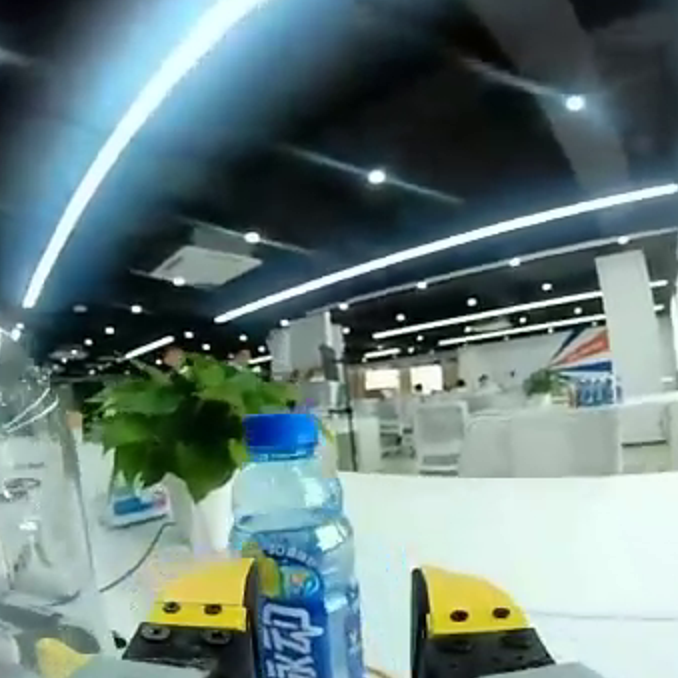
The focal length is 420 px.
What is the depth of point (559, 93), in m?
2.187
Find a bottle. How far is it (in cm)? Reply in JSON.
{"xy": [293, 529], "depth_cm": 19.6}
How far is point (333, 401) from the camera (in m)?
4.296
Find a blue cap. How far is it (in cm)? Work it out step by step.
Pixel: (271, 431)
Opposite edges: (247, 432), (317, 432)
Apparent size = 317 - 247 = 70 px
True size ≈ 3.6 cm
Depth = focal length × true size / apparent size = 420 × 3.6 / 70 = 21.6 cm
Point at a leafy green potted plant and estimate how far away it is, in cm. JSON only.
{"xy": [169, 425], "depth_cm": 56.6}
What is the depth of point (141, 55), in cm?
170.1
